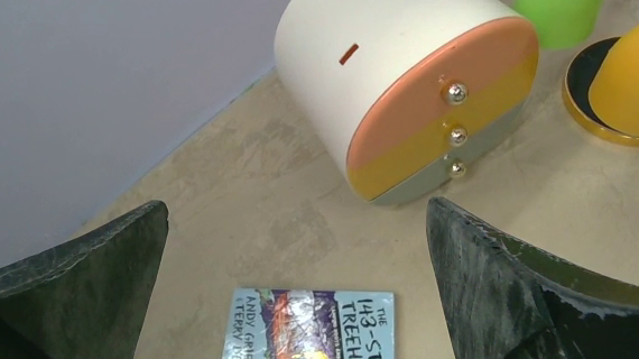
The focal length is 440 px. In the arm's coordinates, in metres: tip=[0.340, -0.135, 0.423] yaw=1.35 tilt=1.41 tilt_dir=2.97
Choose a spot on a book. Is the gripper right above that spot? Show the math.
Book: at (297, 344)
Spot straight below the gripper: (409, 348)
Error right in the picture ≈ -0.122 m
Error up in the picture ≈ 0.004 m
Picture right, in the arm's axes = (cos(yaw), sin(yaw)) = (cos(1.35), sin(1.35)) = (0.219, 0.976)
Picture up, in the arm's axes = (-sin(yaw), cos(yaw)) = (-0.976, 0.219)
Move = error right × picture right + error up × picture up = -0.122 × (0.219, 0.976) + 0.004 × (-0.976, 0.219) = (-0.031, -0.118) m
Target = tip + move = (0.340, -0.135) + (-0.031, -0.118) = (0.309, -0.253) m
Length of the move = √((-0.031)² + (-0.118)²) = 0.122 m
Lined up (within 0.02 m)? 0.122 ≥ 0.02, so no
